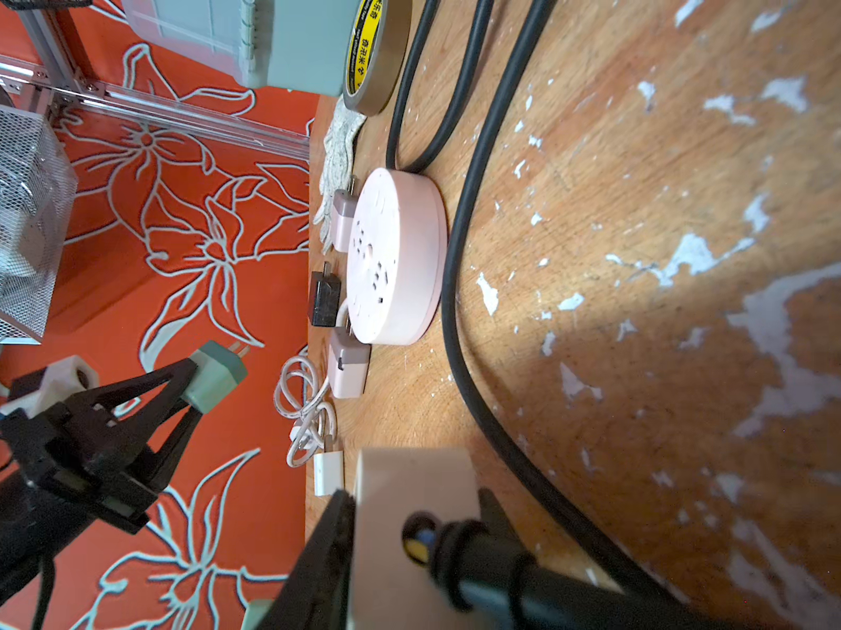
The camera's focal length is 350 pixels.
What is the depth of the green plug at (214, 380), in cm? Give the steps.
Real size ≈ 4.3 cm
Edge pixels: (190, 356), (228, 394)
Size in the image = √((228 − 190)² + (394 − 356)²) = 54 px
Distance = focal length × real size / size in the image = 350 × 4.3 / 54 = 27.9 cm
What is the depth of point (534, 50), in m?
0.138
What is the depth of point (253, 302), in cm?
64.3
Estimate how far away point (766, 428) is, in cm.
7.0
